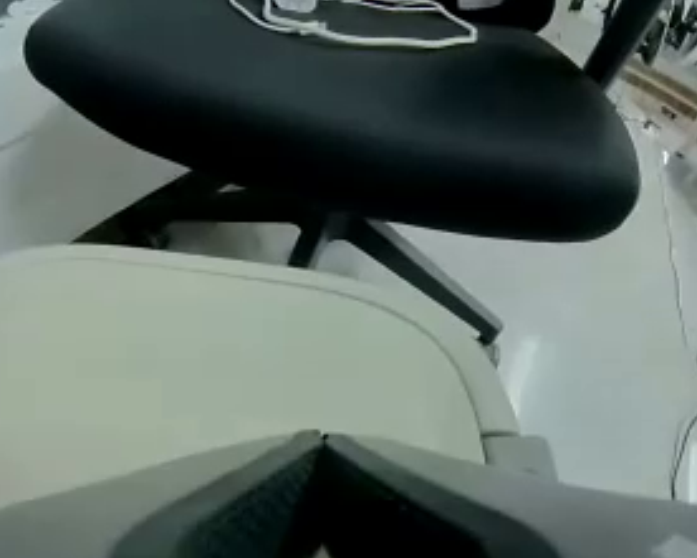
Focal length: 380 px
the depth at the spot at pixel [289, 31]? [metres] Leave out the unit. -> 0.261
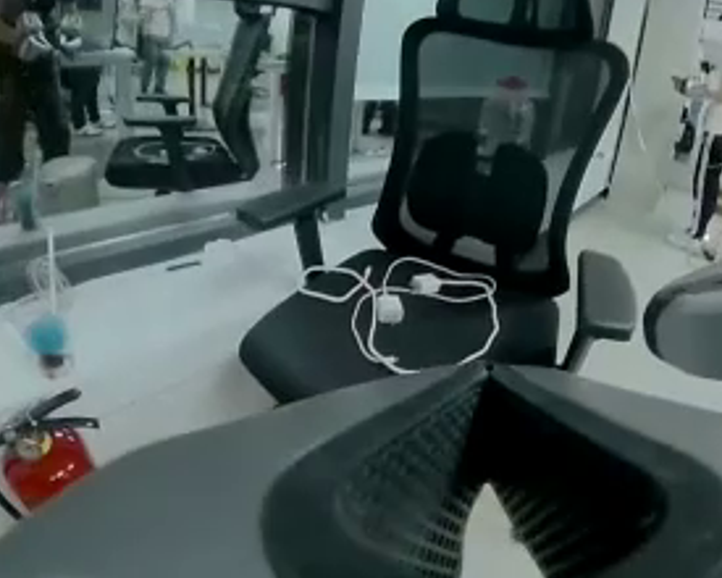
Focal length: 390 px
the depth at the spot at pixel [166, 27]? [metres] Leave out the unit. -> 0.778
